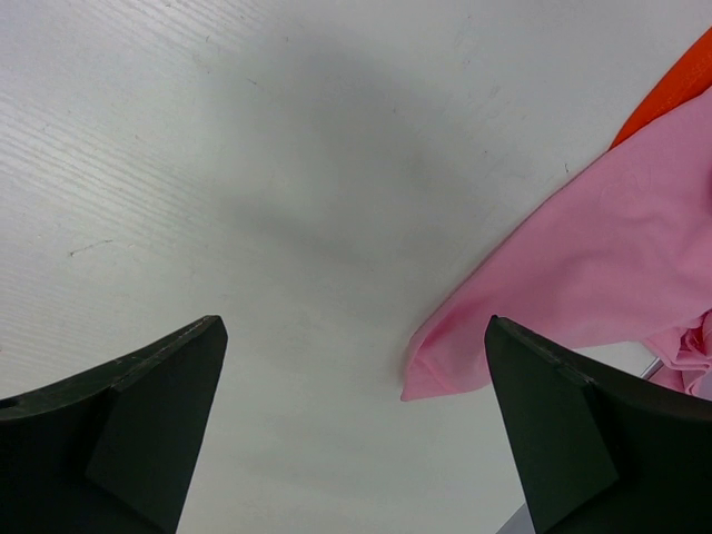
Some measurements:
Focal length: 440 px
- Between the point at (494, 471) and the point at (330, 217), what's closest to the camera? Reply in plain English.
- When the point at (494, 471) and the point at (330, 217) are compared by distance to the camera, the closer is the point at (330, 217).
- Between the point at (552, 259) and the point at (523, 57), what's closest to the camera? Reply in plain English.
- When the point at (552, 259) and the point at (523, 57) are compared by distance to the camera, the closer is the point at (523, 57).
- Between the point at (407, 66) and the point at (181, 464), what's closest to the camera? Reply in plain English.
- When the point at (407, 66) and the point at (181, 464) are compared by distance to the camera, the closer is the point at (181, 464).
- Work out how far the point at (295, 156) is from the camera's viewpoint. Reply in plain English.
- The estimated depth of the point at (295, 156) from the camera is 214 mm.
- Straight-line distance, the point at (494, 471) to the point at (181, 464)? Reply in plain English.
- The actual distance between the point at (494, 471) and the point at (181, 464) is close to 306 mm.
